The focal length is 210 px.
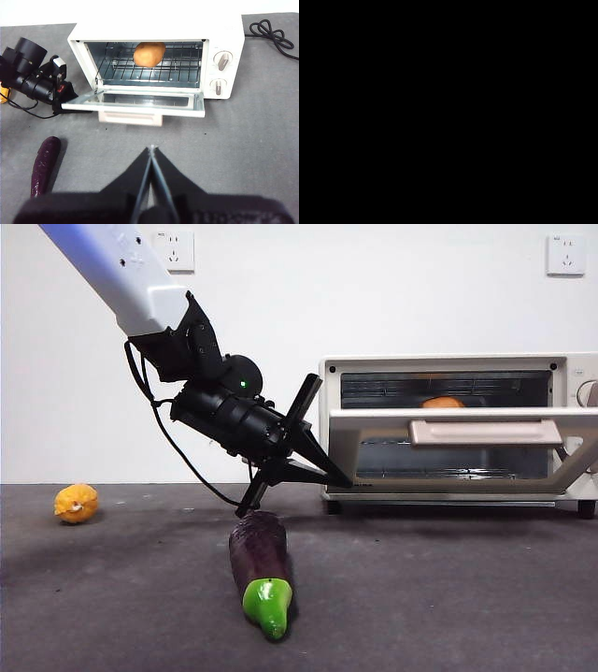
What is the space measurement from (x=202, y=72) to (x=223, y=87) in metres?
0.07

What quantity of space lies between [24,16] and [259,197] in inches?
42.57

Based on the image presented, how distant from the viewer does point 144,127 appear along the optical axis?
1.755 ft

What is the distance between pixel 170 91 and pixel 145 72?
0.12 m

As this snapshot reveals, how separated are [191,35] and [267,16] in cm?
54.3

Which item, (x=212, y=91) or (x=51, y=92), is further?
(x=212, y=91)

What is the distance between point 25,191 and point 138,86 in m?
0.35

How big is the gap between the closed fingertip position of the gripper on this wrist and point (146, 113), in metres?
0.30

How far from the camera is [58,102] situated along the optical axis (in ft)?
1.60

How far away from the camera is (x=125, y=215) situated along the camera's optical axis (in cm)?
5.5

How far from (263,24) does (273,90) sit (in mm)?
277

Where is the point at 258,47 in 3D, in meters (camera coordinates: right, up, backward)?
(0.336, 0.205, -0.678)

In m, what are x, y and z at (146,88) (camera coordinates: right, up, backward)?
(-0.018, 0.059, -0.552)

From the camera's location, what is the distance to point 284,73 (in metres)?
0.60

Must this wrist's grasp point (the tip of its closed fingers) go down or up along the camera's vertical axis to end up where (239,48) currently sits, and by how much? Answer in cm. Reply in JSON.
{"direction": "up", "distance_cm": 14.8}

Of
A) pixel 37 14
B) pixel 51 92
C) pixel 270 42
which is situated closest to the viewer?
pixel 51 92

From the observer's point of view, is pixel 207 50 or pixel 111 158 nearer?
pixel 207 50

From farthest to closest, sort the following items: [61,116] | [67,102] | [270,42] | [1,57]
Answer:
[270,42], [61,116], [67,102], [1,57]

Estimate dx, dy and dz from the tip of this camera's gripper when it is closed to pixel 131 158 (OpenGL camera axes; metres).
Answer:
(-0.049, -0.084, -0.353)

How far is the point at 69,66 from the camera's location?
0.71 metres

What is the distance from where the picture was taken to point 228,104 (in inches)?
21.85

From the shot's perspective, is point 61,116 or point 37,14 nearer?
point 61,116

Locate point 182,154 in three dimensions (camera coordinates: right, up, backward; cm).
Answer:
(6.6, -10.0, -48.1)

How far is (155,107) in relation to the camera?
443 mm

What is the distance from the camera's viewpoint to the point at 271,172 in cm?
43.9

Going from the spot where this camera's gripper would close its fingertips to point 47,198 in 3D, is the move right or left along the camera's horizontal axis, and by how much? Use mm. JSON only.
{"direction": "left", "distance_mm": 27}

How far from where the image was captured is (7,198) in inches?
17.91
